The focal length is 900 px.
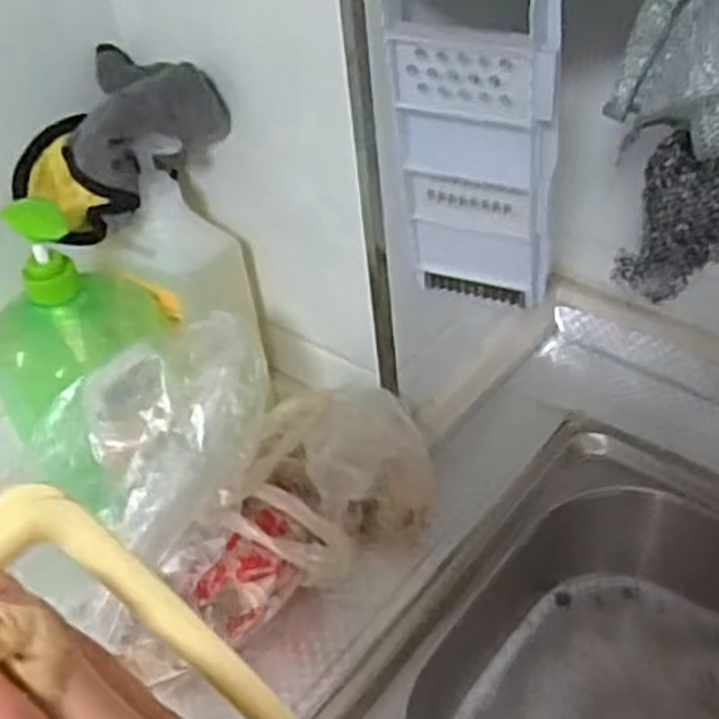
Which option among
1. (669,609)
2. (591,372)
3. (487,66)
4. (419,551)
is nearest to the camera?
(487,66)

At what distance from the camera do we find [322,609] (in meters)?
0.692

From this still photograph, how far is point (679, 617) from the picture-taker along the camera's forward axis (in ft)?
2.556

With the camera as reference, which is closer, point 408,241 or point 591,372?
point 408,241

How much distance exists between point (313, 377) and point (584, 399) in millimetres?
285

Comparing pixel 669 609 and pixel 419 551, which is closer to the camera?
pixel 419 551

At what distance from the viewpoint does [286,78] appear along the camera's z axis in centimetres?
63.0

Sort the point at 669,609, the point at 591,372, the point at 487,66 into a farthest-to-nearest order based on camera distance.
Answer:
1. the point at 591,372
2. the point at 669,609
3. the point at 487,66

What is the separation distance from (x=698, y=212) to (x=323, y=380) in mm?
336

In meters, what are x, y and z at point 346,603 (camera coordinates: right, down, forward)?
(-0.010, 0.189, 0.687)

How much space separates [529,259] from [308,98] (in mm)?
186

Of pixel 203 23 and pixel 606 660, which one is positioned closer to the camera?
pixel 203 23

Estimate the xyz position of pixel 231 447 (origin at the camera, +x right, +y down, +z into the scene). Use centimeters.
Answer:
(-8.5, 5.9, 60.2)

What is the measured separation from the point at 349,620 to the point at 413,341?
0.223m

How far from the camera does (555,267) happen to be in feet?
2.855

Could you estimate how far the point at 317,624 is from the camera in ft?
2.232

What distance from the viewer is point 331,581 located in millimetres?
708

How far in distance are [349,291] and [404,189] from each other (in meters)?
0.101

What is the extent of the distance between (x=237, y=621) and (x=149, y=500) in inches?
5.08

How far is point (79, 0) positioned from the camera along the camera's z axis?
0.647 metres

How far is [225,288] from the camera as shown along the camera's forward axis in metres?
0.710

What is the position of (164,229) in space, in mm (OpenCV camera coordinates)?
(-139, -92, 663)

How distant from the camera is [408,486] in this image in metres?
0.694
